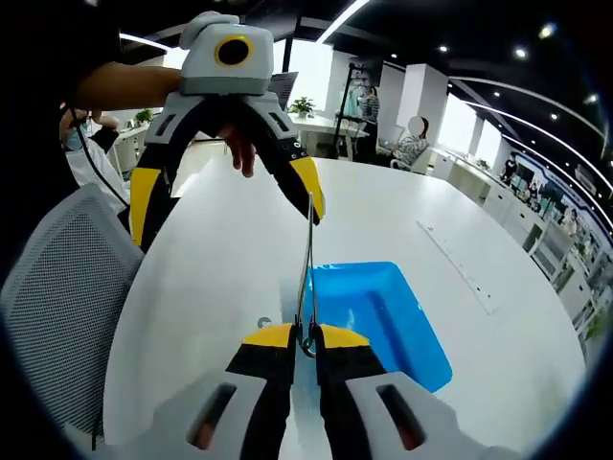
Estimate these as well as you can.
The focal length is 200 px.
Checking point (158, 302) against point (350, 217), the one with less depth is point (158, 302).
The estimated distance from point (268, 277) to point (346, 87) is 1.927 metres.
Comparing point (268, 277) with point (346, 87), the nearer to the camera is point (268, 277).
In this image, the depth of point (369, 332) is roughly 0.214 metres.
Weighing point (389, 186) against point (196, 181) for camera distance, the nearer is point (196, 181).
